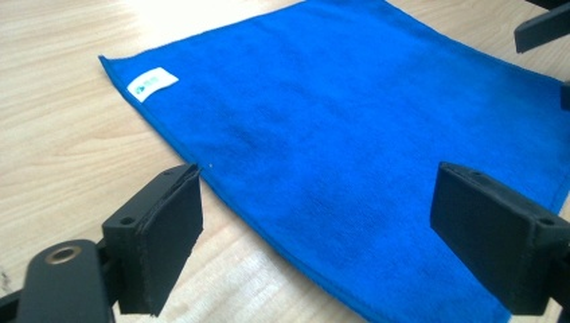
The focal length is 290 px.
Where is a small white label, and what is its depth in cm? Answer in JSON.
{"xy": [157, 78], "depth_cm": 22.5}
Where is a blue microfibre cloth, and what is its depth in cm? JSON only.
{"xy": [321, 104], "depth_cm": 22.9}
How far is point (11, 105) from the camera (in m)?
0.196
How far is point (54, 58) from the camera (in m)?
0.229
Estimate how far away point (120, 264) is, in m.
0.064
